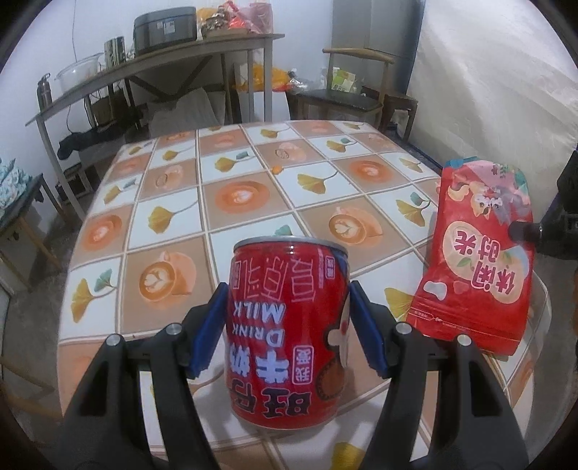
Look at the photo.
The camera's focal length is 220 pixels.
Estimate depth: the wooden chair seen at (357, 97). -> 105.4 centimeters
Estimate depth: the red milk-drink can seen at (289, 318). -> 8.3 centimeters
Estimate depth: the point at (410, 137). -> 156.1 centimeters
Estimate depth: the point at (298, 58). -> 166.3 centimeters
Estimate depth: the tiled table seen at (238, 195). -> 26.8 centimeters
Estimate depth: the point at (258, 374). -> 7.5 centimeters
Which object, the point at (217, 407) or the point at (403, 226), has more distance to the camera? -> the point at (403, 226)
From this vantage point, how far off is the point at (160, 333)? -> 6.8 centimeters
